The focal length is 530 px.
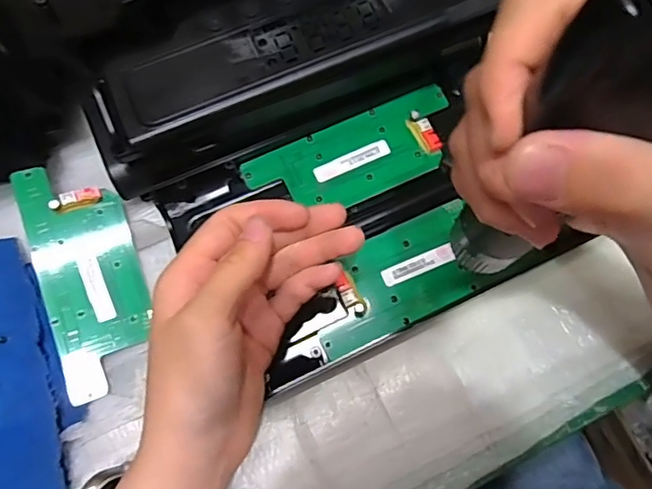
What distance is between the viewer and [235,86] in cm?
29.0

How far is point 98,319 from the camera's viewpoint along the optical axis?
1.007ft

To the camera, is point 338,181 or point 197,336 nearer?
point 197,336

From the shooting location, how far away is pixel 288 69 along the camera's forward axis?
292 mm

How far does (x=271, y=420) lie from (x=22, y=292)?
0.164 m

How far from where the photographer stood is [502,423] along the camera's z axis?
0.293 meters

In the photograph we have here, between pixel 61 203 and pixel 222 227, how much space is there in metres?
0.115

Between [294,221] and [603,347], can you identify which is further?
[603,347]

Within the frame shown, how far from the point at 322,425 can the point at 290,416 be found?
0.059 feet

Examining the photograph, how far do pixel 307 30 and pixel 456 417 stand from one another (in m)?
0.230

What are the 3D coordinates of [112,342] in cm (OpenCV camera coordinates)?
(-12.3, 5.7, 30.8)

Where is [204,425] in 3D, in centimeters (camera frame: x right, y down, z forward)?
(-4.9, 7.3, 21.7)

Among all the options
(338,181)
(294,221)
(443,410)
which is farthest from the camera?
(338,181)

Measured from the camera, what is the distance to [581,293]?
0.311m

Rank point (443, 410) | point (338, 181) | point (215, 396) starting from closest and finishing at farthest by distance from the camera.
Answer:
point (215, 396) < point (443, 410) < point (338, 181)

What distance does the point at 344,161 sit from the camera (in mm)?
333

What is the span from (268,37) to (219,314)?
0.162 m

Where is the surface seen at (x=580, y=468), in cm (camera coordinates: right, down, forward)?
(20.8, 18.3, 43.7)

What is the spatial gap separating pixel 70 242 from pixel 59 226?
0.037ft

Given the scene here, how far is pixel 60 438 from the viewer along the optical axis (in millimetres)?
282

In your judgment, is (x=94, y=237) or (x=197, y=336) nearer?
(x=197, y=336)

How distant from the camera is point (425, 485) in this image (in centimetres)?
28.5

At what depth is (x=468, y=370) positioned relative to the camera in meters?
0.302
